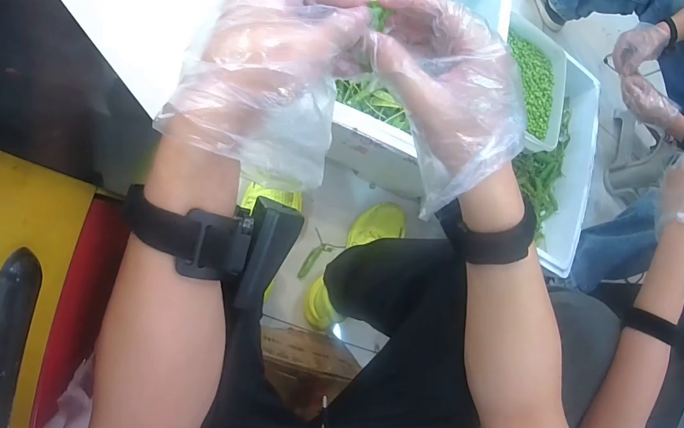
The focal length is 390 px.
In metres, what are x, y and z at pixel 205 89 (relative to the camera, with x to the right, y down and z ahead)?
(-0.060, -0.057, 0.162)

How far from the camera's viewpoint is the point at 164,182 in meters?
0.178

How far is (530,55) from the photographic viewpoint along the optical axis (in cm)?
80.0

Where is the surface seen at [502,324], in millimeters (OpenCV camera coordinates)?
(118, 77, 258)

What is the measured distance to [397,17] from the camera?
227 millimetres

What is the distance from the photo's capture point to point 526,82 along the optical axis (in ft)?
2.533

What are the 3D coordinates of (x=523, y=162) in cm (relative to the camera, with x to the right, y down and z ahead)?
(42.0, -11.2, 82.4)

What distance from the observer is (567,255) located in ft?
2.495

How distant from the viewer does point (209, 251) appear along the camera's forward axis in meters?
0.197

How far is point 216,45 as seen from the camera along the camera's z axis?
169mm

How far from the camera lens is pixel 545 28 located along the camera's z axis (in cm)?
96.5

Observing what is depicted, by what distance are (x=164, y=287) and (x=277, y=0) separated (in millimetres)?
161

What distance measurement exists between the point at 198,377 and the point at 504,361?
0.216 metres

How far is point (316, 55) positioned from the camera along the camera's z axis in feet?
0.605

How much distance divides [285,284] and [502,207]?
1.945 ft

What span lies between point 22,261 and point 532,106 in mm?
898
